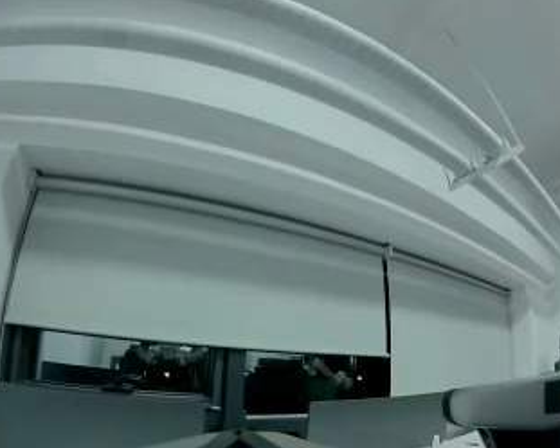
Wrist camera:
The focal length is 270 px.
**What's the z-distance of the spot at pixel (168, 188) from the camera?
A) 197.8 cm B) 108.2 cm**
B)

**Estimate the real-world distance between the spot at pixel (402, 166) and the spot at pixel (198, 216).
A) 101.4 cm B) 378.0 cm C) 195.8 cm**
A)

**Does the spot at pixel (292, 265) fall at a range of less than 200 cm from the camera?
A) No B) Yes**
B)

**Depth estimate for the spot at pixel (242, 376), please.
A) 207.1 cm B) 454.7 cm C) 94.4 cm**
C)

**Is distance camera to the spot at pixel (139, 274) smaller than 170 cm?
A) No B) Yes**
B)

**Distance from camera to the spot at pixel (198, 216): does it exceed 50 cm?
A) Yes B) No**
A)

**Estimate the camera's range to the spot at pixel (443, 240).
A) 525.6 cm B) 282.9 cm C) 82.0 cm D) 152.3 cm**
D)

